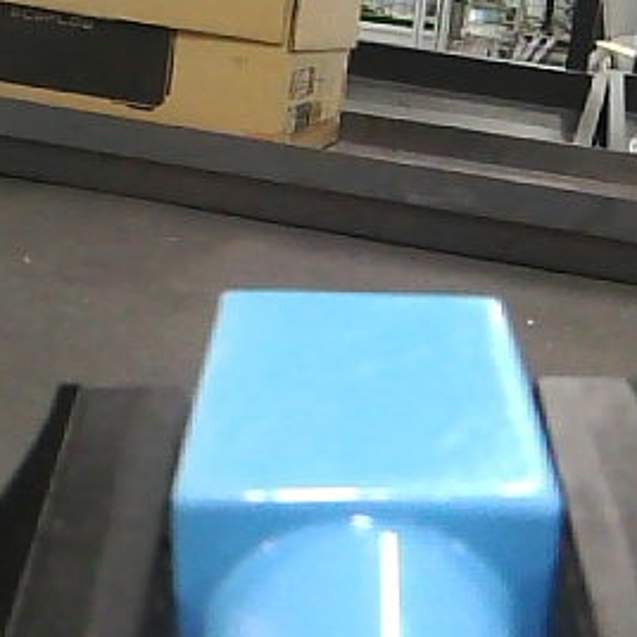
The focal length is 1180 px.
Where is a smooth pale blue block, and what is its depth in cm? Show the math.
Position in the image: (367, 495)
Endpoints: (174, 525), (559, 525)
Apparent size = 559 - 174 = 385 px
Actual size ≈ 2.9 cm
Depth = focal length × actual size / apparent size = 1180 × 2.9 / 385 = 8.9 cm
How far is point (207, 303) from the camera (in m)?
0.879
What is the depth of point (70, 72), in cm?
107.8
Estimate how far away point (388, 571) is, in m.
0.084
